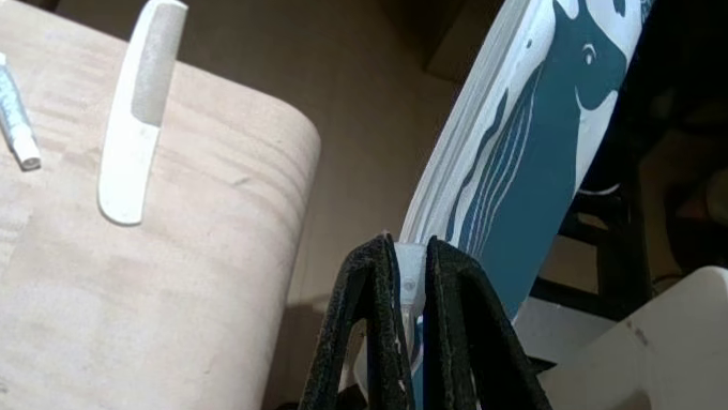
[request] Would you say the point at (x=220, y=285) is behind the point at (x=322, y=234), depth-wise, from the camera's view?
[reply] no
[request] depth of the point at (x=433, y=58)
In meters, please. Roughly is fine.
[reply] 1.6
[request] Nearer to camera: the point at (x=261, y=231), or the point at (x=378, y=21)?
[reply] point at (x=261, y=231)
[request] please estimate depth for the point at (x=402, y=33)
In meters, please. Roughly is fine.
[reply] 1.7
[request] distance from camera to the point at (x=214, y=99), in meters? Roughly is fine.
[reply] 0.4
